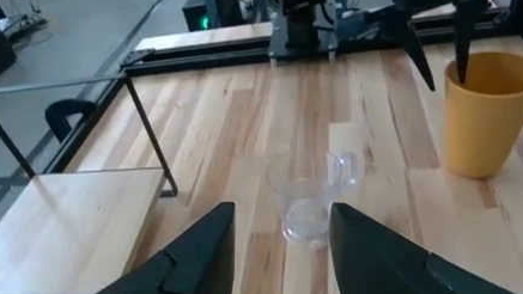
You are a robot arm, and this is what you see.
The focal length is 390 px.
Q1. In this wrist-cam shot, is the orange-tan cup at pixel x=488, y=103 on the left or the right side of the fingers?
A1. It's right for the orange-tan cup at pixel x=488, y=103.

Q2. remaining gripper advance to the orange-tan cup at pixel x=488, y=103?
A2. Estimated 268 mm.

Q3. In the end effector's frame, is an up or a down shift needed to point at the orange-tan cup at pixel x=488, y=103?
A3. Move the gripper down.

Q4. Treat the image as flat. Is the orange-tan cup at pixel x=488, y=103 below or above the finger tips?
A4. In the image, the orange-tan cup at pixel x=488, y=103 is above the finger tips.

